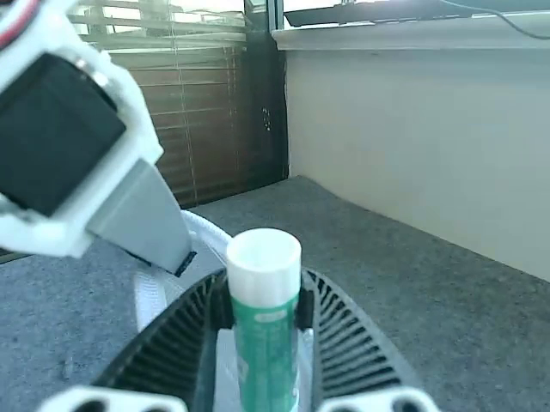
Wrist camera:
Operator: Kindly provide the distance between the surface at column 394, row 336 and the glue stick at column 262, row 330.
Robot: My estimate is 37.4 centimetres.
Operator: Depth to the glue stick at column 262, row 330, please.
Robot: The glue stick at column 262, row 330 sits about 11.2 centimetres away.
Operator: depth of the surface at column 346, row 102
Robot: Estimated at 71.4 centimetres.
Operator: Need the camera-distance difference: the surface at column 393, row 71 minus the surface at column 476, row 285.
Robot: The surface at column 393, row 71 sits 9.4 centimetres further back.
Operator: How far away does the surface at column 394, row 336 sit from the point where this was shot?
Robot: It's about 44.4 centimetres away.
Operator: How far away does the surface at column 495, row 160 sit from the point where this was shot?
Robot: Its depth is about 53.6 centimetres.
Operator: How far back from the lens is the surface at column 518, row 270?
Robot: Somewhere near 54.9 centimetres.
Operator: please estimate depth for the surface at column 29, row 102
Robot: Somewhere near 11.5 centimetres.
